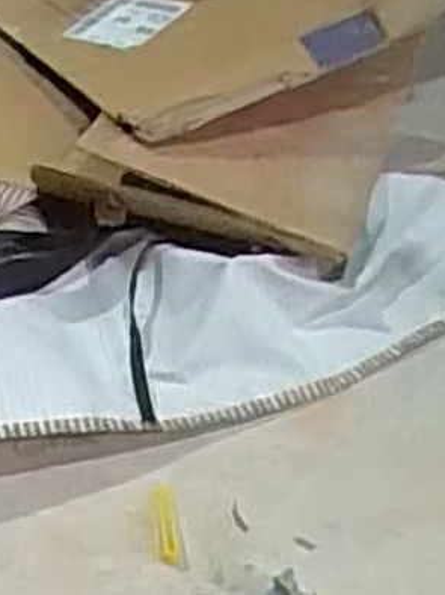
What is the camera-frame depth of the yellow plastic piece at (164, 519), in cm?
64.1
